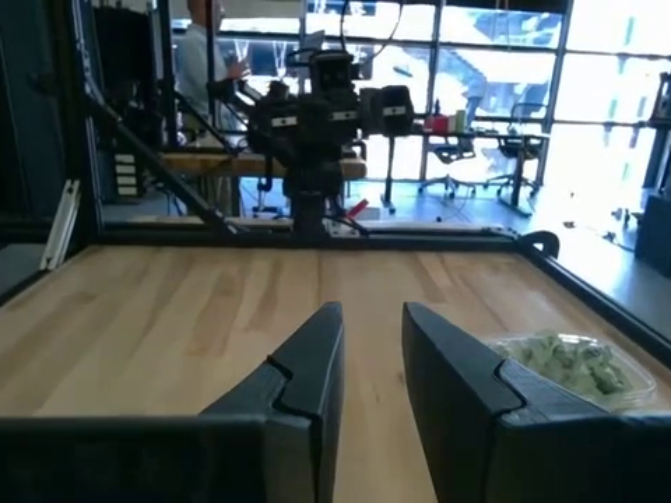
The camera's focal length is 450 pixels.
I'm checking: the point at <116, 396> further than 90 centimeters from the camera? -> No
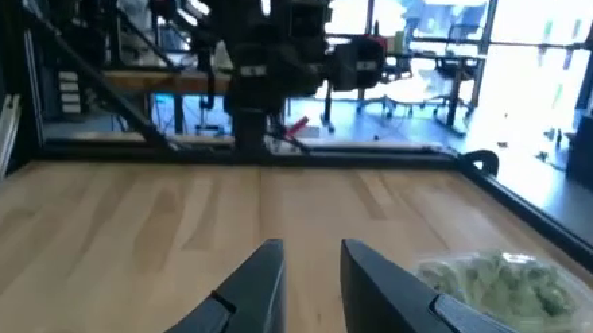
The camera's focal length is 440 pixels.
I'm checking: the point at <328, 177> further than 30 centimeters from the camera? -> Yes
